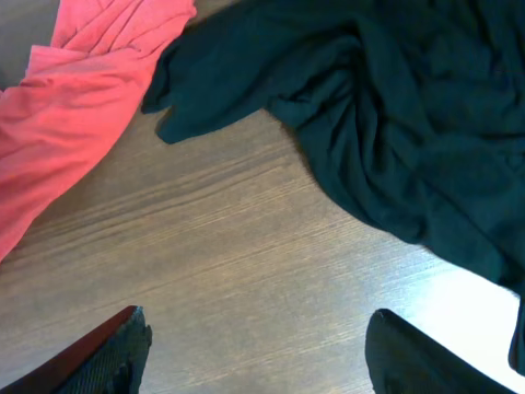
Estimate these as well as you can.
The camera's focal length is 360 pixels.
L/R offset to the cloth @ (10, 148) from the tips? I need it in centimeters. -> 24.2 left
How much further along its pointing direction must the tool tip go to reach the level of the cloth @ (10, 148)? I need it in centimeters. Leave out the unit. -> 25.9
